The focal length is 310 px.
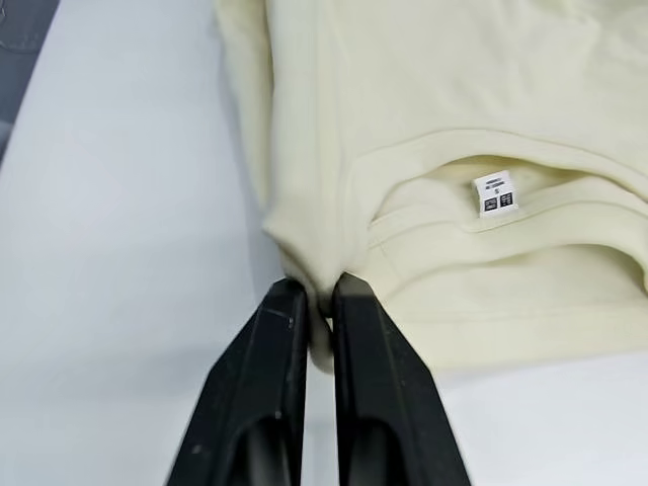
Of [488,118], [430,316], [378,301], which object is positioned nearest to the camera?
[378,301]

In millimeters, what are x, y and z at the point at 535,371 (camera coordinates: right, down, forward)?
(79, 41, 115)

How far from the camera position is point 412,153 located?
0.140 m

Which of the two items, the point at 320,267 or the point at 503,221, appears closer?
the point at 320,267

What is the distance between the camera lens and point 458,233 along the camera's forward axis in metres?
0.127

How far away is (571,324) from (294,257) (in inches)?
4.43

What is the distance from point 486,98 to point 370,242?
4.17 inches

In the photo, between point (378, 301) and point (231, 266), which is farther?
point (231, 266)

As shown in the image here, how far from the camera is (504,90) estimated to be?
0.520 ft

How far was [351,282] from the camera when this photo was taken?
8.0cm

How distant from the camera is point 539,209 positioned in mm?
134

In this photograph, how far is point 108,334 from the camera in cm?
12.3

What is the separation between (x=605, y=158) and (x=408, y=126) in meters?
0.093

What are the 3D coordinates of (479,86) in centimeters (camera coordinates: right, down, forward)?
(8.1, -9.0, 15.9)

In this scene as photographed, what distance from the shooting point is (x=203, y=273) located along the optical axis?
13.1cm

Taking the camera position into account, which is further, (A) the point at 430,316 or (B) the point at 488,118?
(B) the point at 488,118

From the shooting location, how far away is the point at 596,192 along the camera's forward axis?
5.30 inches

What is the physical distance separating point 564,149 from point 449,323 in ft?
0.342

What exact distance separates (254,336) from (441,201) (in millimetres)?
104

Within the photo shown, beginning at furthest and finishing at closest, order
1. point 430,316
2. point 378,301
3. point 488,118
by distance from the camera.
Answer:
1. point 488,118
2. point 430,316
3. point 378,301

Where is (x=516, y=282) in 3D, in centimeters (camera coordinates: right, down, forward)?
(7.8, 0.9, 12.4)

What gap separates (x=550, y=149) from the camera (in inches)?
5.63

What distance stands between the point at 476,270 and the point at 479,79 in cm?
10.7
